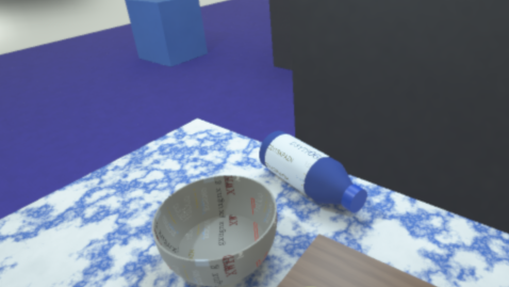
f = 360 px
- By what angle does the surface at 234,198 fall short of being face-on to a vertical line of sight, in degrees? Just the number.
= 72
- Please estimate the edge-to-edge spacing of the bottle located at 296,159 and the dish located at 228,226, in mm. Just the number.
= 53
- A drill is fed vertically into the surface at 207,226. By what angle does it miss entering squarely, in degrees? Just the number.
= 1
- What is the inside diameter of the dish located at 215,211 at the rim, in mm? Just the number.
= 122
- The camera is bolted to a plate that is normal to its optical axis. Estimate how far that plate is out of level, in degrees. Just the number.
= 59
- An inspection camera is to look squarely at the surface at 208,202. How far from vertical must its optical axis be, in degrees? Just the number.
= 72
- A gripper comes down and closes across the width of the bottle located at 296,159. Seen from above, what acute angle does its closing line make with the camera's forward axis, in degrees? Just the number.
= 54
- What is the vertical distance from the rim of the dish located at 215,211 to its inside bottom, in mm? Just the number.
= 49
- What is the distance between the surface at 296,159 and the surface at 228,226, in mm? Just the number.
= 115
